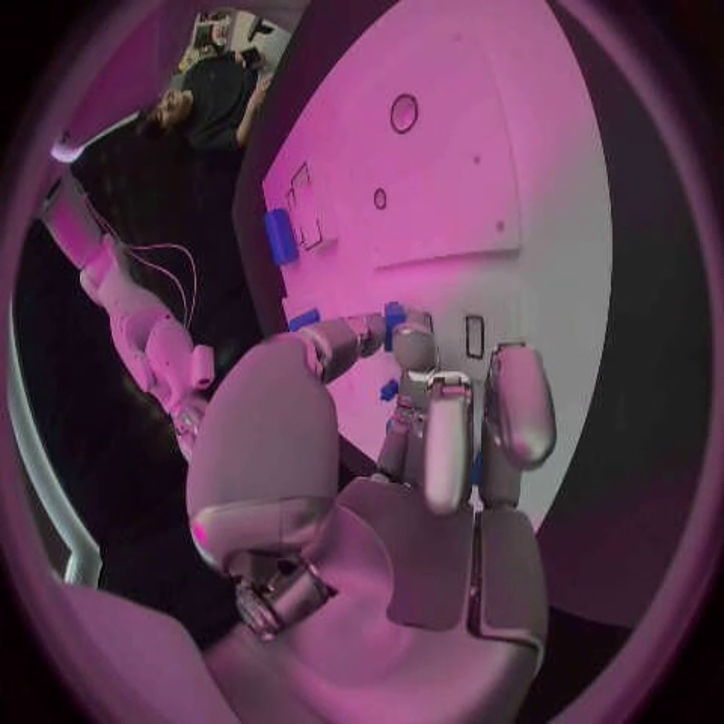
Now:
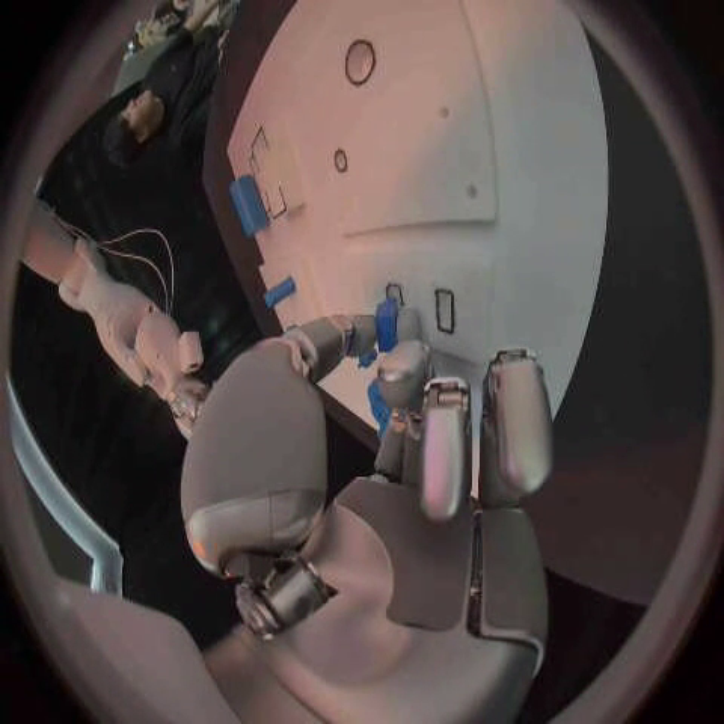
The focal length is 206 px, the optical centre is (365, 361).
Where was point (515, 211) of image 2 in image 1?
[535, 242]
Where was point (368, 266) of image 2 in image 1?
[400, 297]
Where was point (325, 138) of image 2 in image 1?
[366, 176]
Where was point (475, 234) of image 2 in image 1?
[502, 264]
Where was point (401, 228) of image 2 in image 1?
[434, 261]
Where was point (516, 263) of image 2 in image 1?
[538, 287]
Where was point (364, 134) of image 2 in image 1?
[404, 175]
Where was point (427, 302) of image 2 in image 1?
[457, 330]
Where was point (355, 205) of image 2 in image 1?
[391, 239]
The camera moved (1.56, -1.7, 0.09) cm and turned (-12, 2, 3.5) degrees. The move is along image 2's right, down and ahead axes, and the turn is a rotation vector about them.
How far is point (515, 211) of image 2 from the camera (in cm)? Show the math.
Same point in image 1: (535, 242)
Lens distortion: too large to triangulate
Depth by eye ≈ 6.8 cm
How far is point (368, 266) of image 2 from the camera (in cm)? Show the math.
Same point in image 1: (400, 297)
Lens distortion: too large to triangulate
Depth by eye ≈ 14.3 cm
